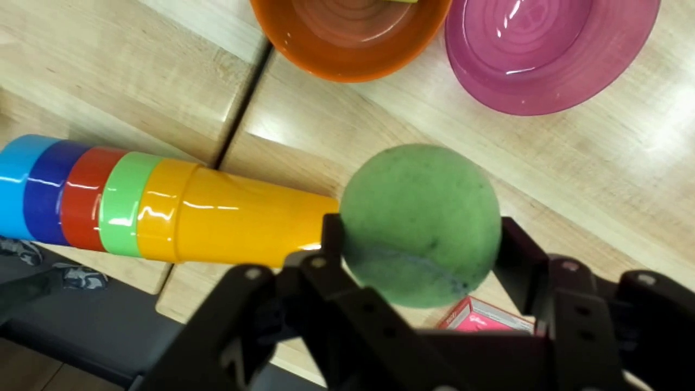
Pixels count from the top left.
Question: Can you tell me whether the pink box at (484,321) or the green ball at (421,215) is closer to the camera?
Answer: The green ball

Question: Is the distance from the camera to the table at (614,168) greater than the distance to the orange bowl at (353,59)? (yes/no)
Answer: Yes

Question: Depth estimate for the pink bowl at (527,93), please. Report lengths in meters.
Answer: ~0.276 meters

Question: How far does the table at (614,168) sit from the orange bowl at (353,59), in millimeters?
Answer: ~234 millimeters

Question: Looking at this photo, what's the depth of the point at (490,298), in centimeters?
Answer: ~40.9 centimeters

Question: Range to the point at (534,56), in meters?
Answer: ~0.284 meters

